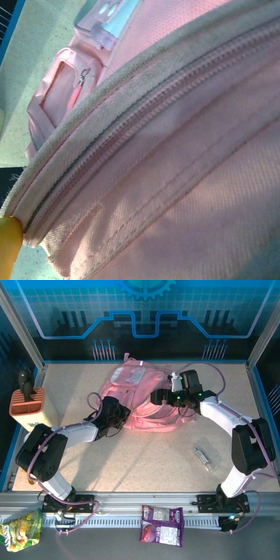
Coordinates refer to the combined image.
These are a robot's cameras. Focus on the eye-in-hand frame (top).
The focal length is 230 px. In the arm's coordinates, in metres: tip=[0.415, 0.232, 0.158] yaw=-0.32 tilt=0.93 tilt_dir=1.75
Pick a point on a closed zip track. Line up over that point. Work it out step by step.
Closed zip track: at (126, 133)
Spot straight below the gripper: (133, 227)
Gap right in the picture: about 0.012 m (as if seen from straight overhead; perspective puts the point's pixel left of the landing spot)
Gap up in the picture: about 0.031 m
Picture right, in the arm's axes = (cos(yaw), sin(yaw)) = (cos(-0.32), sin(-0.32)) = (0.949, -0.315)
Picture up, in the arm's axes = (-sin(yaw), cos(yaw)) = (0.315, 0.949)
Move = gap right * picture right + gap up * picture up = 0.012 * (0.949, -0.315) + 0.031 * (0.315, 0.949) = (0.021, 0.026) m
Goal = tip + move = (0.415, 0.232) + (0.021, 0.026) = (0.436, 0.258) m
Length of the move = sqrt(0.021^2 + 0.026^2) = 0.033 m
Lined up already (within 0.02 m)? 0.033 >= 0.02, so no
